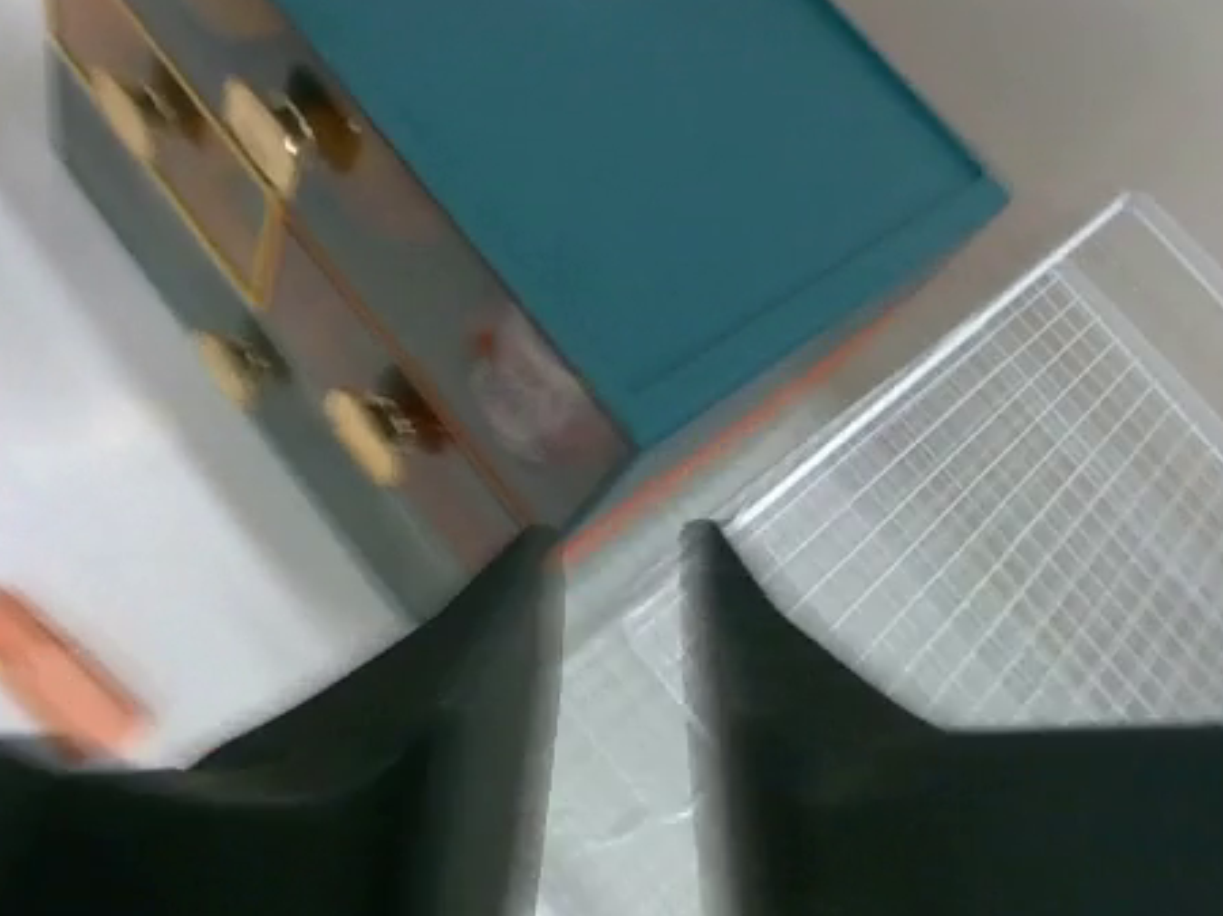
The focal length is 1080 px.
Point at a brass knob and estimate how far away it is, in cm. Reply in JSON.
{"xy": [240, 365], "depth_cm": 46.5}
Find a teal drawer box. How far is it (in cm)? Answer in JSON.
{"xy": [591, 156], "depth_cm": 35.7}
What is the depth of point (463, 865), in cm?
8.7
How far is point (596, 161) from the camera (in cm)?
35.6
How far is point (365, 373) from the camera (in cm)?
40.3
